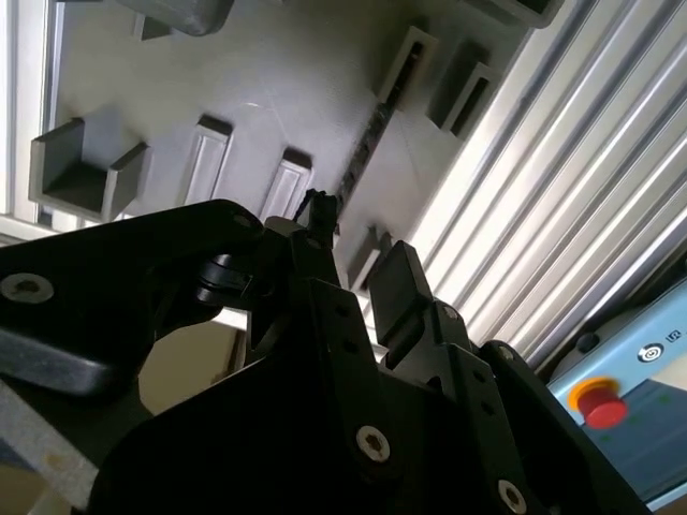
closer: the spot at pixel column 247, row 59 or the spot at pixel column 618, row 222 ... The spot at pixel column 247, row 59
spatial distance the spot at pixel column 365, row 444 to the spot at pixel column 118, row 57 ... 23 cm
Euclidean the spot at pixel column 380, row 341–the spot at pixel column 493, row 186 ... 17 cm
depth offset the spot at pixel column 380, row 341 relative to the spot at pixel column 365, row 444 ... 7 cm
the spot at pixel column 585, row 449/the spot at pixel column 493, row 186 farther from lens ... The spot at pixel column 493, row 186
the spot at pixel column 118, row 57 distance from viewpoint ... 21 cm
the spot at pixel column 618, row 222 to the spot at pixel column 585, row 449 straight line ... 24 cm
